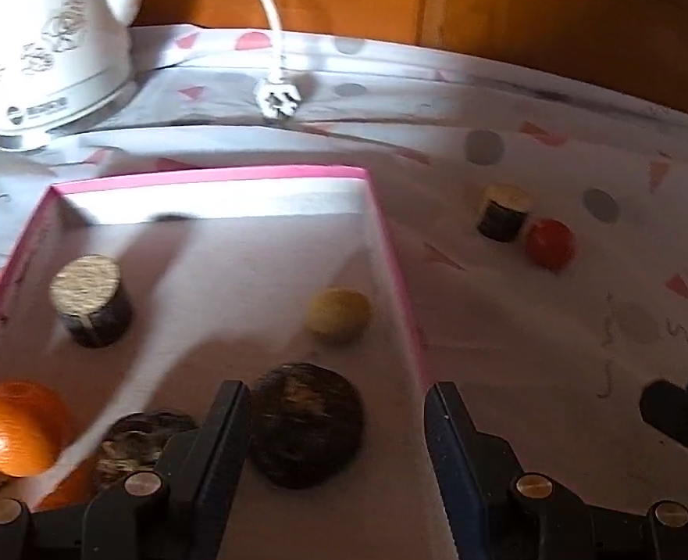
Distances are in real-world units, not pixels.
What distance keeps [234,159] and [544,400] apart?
0.234m

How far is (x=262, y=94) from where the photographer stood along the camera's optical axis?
1.138ft

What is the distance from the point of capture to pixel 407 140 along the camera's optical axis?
335mm

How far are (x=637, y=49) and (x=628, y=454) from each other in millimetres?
436

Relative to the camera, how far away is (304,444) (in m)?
0.157

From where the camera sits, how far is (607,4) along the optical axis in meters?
0.377

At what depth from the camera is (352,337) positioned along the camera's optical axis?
8.19 inches

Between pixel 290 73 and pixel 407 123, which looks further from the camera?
pixel 290 73

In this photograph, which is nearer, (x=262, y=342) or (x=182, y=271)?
(x=262, y=342)

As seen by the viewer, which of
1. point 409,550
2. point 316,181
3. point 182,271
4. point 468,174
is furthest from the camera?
point 468,174

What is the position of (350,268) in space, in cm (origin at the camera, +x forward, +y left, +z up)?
(24.6, -0.3, 0.6)

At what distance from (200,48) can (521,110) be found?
307 mm

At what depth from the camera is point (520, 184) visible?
1.073ft

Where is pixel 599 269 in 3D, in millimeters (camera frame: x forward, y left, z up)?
(278, -164, 6)

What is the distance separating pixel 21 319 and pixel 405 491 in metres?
0.196

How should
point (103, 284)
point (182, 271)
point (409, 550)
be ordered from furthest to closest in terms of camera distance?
1. point (182, 271)
2. point (103, 284)
3. point (409, 550)

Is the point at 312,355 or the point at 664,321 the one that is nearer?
the point at 312,355

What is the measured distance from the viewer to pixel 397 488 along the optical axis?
0.556ft

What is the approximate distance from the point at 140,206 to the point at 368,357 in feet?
0.506

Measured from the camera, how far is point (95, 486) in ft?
0.494

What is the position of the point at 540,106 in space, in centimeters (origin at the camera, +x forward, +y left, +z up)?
(40.7, -18.6, 16.2)

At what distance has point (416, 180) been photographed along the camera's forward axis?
305mm

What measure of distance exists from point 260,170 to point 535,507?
0.225 m
